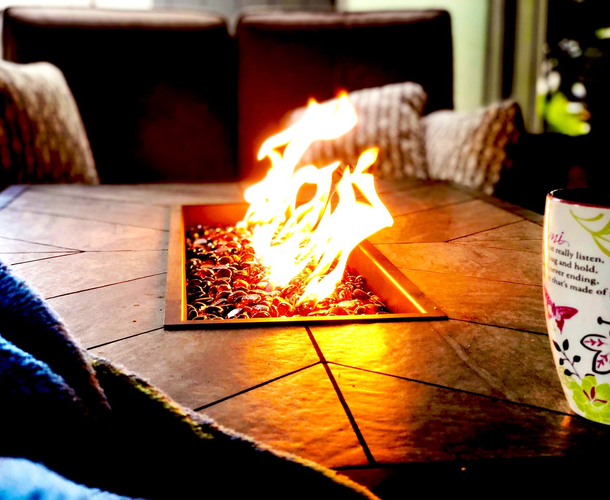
what length is the dark brown chair cushion seen at (140, 86)
Tell me briefly.
It measures roughly 2.2 feet.
